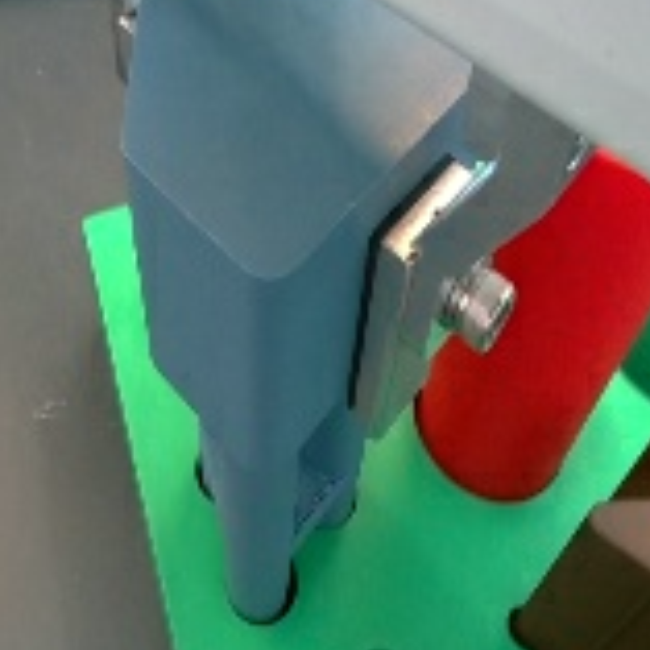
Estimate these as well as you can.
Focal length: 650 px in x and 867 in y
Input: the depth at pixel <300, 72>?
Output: 13.1 centimetres
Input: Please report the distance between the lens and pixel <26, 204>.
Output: 33.4 centimetres
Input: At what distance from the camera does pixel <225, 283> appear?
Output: 12.4 centimetres
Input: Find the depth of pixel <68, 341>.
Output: 29.4 centimetres
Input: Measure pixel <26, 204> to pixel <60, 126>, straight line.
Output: 5.1 centimetres
